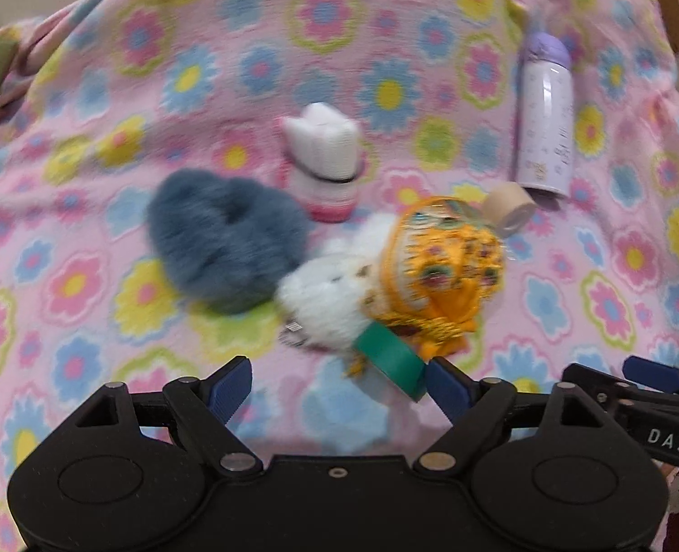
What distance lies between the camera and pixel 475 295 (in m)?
0.176

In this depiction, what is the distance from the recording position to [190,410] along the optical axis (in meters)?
0.077

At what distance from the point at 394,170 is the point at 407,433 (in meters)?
0.234

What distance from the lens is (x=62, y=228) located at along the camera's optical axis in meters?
0.218

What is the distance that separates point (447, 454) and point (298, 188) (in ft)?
0.736

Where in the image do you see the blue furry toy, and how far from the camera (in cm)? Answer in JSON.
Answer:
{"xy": [228, 237], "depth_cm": 18.2}

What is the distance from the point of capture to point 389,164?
309 mm

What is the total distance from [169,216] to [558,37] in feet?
1.450

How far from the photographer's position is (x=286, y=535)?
1.61 inches

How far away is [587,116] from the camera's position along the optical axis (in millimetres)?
275

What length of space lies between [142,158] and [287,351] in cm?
22.4

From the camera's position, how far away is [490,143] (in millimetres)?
309

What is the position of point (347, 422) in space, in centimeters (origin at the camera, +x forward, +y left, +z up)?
(16.8, -0.4, -7.8)

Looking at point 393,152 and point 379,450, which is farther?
point 393,152

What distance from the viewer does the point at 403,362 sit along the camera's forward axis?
5.92 inches

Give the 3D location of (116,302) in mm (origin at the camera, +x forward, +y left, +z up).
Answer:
(195, 153, -17)

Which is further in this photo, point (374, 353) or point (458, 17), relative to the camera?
point (458, 17)

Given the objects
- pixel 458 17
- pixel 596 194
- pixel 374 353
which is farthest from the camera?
pixel 596 194
